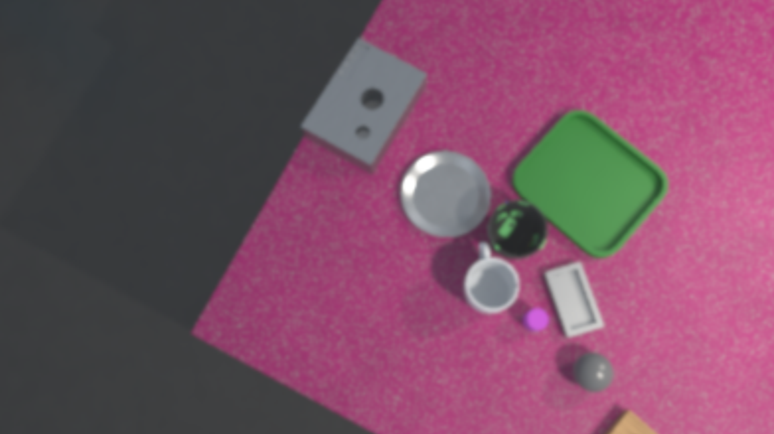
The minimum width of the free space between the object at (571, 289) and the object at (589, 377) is 1 inch.
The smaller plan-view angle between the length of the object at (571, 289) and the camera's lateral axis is 74°.
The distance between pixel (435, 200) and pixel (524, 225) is 6 inches.
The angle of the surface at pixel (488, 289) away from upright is 90°.
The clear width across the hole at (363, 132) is 1 inch.
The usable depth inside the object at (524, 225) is 2 inches.
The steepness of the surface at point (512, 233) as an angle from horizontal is 0°.
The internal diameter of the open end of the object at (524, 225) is 3 inches.
